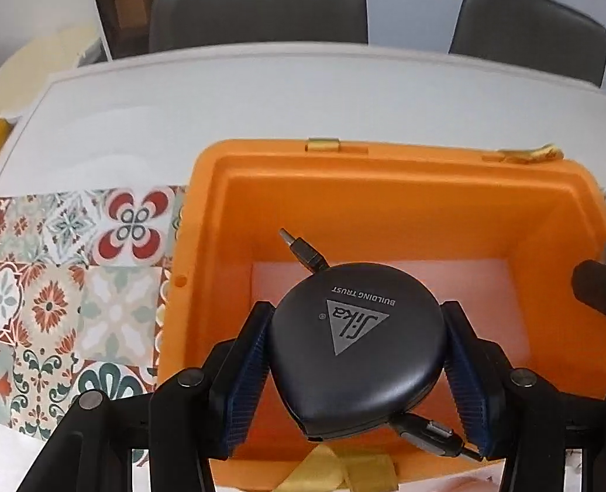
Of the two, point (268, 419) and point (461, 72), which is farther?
point (461, 72)

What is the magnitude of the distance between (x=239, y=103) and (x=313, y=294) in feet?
1.36

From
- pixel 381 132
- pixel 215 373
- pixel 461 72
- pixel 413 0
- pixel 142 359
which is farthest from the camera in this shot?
pixel 413 0

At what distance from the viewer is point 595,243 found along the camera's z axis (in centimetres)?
19.9

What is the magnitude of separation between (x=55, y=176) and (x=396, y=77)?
0.52 meters

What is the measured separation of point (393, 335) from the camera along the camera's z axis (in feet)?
0.31

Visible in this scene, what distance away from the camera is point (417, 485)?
24.1 centimetres

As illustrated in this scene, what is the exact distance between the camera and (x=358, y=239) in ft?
0.96

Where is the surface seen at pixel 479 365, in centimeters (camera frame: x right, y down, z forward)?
(4.2, 3.0, 7.6)

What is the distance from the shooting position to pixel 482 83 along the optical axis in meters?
0.50

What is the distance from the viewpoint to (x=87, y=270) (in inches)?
13.27

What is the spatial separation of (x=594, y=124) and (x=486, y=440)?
2.234 feet

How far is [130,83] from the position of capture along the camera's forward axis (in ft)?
1.61

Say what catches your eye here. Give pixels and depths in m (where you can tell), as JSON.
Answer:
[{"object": "round cable reel", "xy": [358, 345]}, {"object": "orange bin", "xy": [396, 196], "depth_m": 0.240}]

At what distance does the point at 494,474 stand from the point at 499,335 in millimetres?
135

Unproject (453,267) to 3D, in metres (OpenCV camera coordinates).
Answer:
(0.143, 0.023, 0.323)

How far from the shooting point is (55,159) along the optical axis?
0.42 meters
